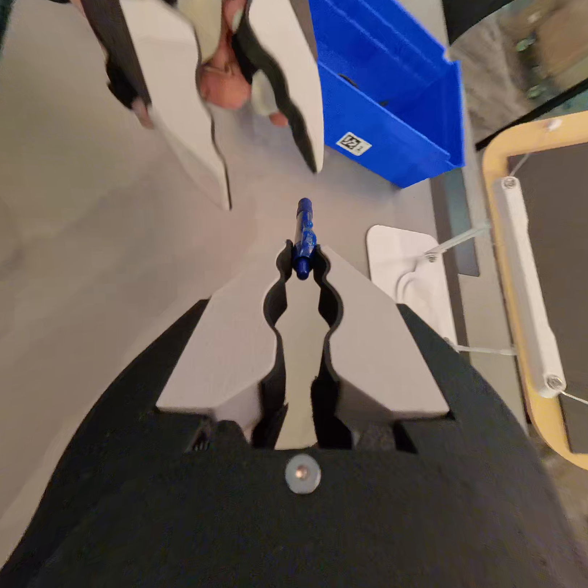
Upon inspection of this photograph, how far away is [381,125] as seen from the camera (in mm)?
349

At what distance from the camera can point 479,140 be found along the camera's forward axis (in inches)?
81.41

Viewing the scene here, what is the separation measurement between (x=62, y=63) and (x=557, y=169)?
0.49 m

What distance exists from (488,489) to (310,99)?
0.17 metres

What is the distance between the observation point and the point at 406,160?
40.5 centimetres

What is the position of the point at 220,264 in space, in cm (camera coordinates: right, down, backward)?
(-7.7, -3.3, -30.8)

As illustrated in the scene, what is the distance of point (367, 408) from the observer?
0.07 meters

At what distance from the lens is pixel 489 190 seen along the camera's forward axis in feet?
0.98

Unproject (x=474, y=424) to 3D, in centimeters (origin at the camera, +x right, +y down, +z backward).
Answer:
(3.8, 2.7, -6.2)

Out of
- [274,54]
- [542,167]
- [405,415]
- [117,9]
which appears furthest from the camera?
[542,167]

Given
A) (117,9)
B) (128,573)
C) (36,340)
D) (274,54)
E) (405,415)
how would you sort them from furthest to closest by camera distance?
1. (36,340)
2. (274,54)
3. (117,9)
4. (405,415)
5. (128,573)

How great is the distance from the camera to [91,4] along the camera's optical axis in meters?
0.11

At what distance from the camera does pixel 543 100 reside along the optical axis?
2.79 m

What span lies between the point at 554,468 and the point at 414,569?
256.7cm

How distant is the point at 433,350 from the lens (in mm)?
78

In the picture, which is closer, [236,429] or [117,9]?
[236,429]

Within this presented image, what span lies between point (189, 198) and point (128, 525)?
30.1cm

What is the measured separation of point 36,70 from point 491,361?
704 mm

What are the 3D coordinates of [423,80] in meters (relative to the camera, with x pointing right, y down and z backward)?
(0.222, -0.369, -0.469)

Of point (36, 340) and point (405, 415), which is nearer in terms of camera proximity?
point (405, 415)

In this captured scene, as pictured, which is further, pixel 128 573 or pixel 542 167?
pixel 542 167

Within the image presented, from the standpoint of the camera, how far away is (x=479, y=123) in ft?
6.92

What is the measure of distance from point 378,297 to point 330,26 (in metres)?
0.52
